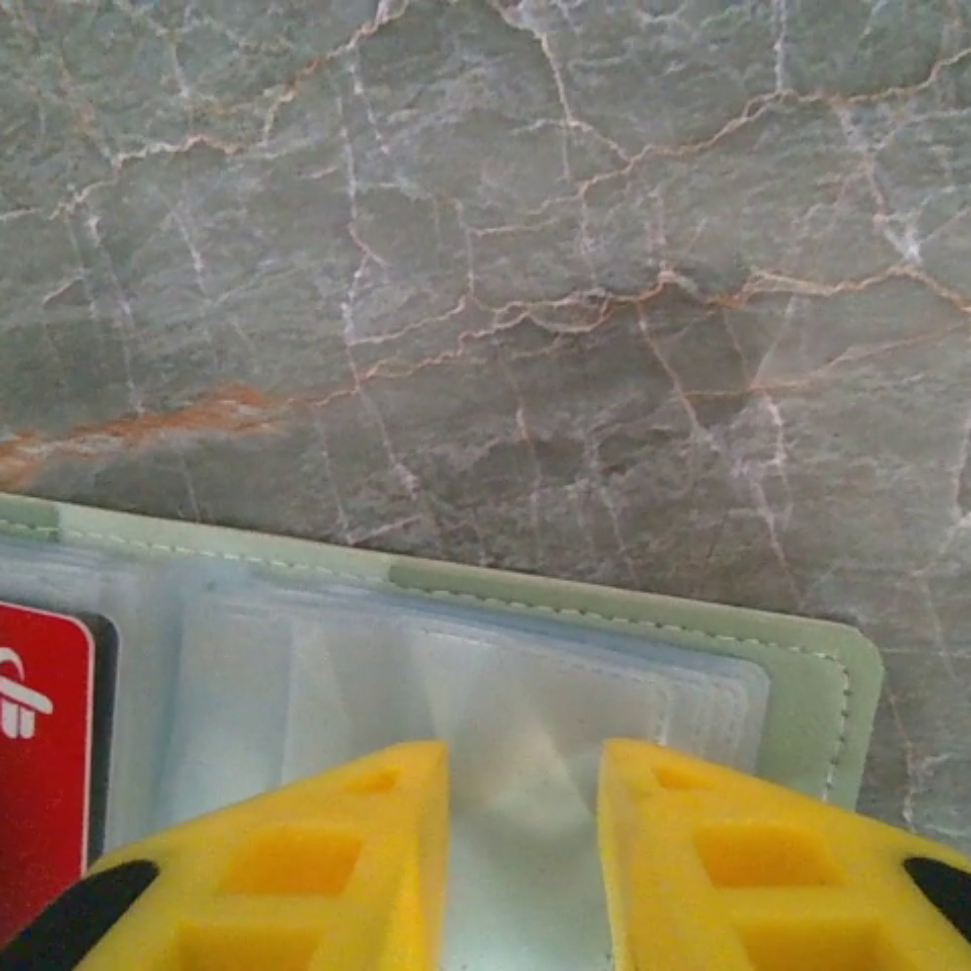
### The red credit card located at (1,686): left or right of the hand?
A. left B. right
A.

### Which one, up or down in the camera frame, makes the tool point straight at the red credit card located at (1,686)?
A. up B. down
A.

